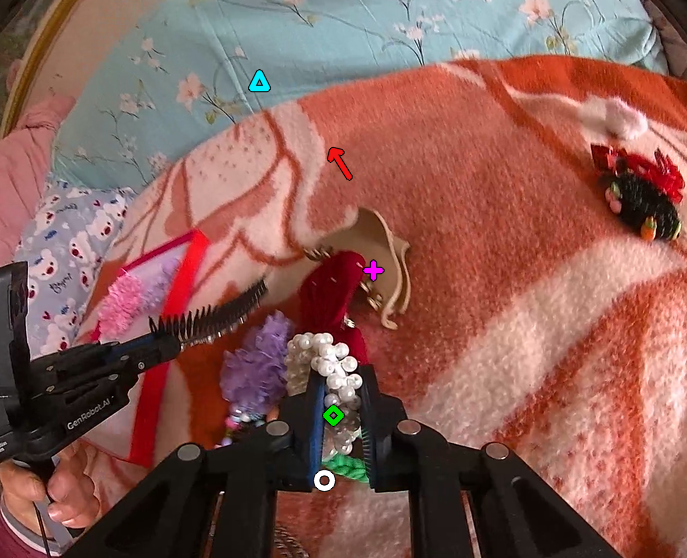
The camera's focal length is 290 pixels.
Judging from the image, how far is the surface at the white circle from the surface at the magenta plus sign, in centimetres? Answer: approx. 13.6 centimeters
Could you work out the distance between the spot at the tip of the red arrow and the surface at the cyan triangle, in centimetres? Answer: approx. 19.2 centimeters
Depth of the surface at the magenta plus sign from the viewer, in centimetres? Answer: approx. 19.3 centimeters
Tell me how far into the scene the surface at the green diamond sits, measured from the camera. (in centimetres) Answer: approx. 10.6 centimeters
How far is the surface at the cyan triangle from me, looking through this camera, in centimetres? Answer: approx. 36.9 centimeters
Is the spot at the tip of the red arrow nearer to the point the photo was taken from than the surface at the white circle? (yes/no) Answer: no
